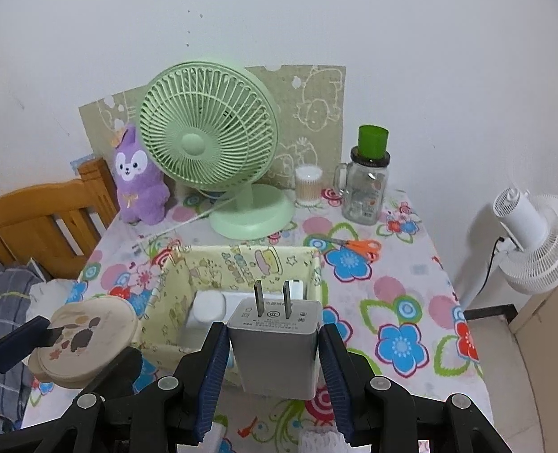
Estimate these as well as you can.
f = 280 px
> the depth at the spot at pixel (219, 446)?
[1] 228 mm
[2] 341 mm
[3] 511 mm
[1] 228 mm
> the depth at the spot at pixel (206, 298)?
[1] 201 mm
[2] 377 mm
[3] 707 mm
[2] 377 mm
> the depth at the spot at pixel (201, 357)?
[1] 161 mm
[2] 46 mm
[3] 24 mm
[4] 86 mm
[4] 86 mm
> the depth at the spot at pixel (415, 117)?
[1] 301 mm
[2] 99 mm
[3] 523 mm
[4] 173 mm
[3] 523 mm
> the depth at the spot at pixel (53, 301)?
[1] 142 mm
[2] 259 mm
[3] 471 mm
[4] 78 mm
[3] 471 mm
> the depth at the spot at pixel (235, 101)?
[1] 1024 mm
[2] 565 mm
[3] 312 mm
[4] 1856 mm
[3] 312 mm
